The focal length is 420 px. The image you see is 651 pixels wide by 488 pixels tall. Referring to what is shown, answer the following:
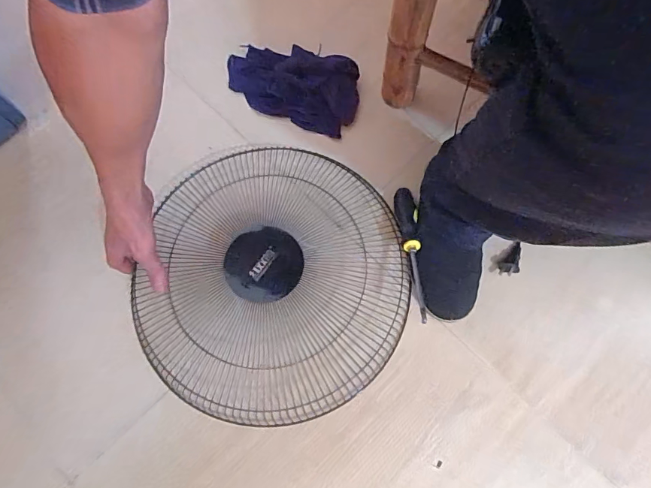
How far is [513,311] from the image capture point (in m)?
0.60

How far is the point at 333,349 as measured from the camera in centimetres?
54.1

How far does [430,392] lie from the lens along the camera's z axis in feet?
1.90

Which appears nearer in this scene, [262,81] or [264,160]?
[264,160]

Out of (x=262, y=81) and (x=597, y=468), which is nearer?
(x=597, y=468)

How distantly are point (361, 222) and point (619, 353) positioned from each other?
0.39 meters

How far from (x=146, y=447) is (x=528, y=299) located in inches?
22.25

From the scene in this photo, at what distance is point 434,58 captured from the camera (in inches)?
22.91

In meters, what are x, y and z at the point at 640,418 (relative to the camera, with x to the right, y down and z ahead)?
(0.409, 0.227, 0.549)

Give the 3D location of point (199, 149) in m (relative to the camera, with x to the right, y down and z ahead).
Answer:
(-0.214, -0.160, 0.718)

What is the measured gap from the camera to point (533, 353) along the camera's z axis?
58.6cm

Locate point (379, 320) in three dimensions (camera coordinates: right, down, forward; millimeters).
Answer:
(71, 102, 561)

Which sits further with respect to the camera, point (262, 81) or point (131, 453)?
point (262, 81)

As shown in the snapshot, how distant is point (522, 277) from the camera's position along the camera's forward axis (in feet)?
1.98

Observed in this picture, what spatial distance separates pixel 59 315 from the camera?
2.115ft

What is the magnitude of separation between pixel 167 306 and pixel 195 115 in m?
0.34

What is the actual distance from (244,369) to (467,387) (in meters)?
0.30

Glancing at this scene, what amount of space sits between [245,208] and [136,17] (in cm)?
31.8

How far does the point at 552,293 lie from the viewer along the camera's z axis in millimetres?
596

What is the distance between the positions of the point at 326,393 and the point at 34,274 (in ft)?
1.63

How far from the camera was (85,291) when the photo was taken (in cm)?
67.3
